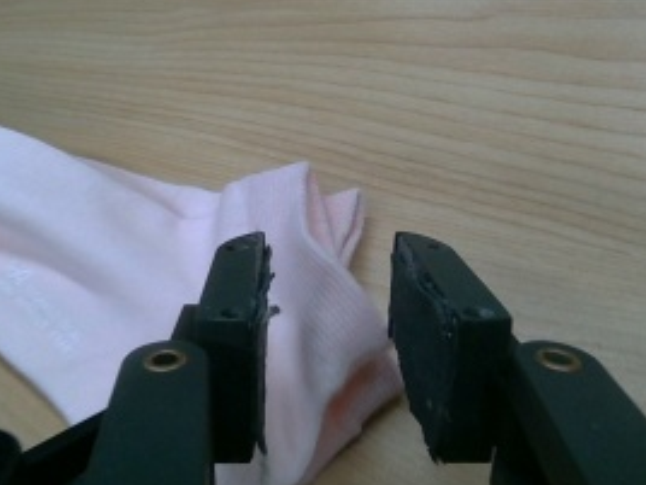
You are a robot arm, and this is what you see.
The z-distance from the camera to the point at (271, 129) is 19.0cm.
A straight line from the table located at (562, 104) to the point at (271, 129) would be 9.5cm long.
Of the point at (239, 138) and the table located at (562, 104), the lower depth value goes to the table located at (562, 104).
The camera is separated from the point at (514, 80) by 17.0cm.
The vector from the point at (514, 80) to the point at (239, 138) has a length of 9.5cm.
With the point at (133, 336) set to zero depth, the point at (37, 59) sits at 14.3cm.
